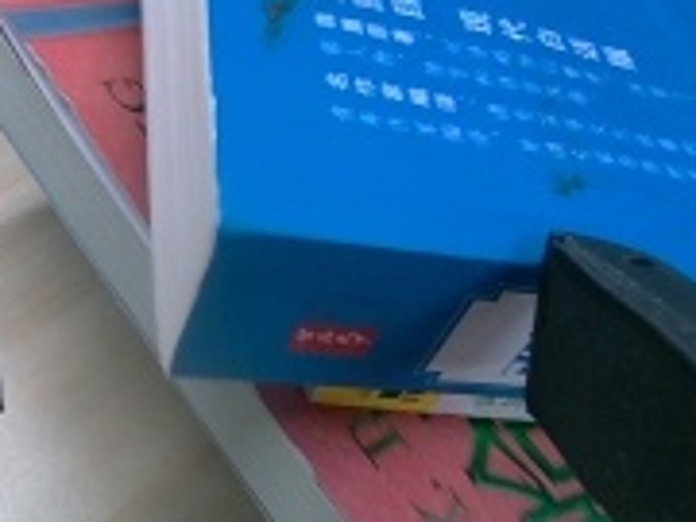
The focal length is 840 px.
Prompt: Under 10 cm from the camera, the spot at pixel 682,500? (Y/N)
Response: Y.

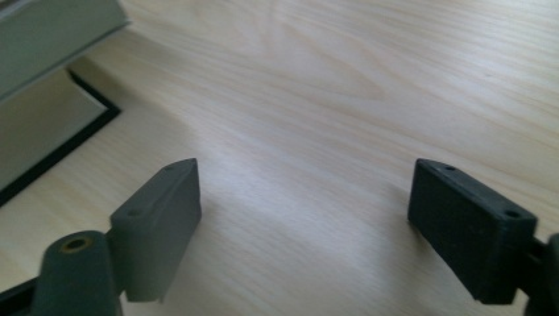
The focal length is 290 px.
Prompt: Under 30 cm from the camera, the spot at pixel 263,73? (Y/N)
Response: Y.

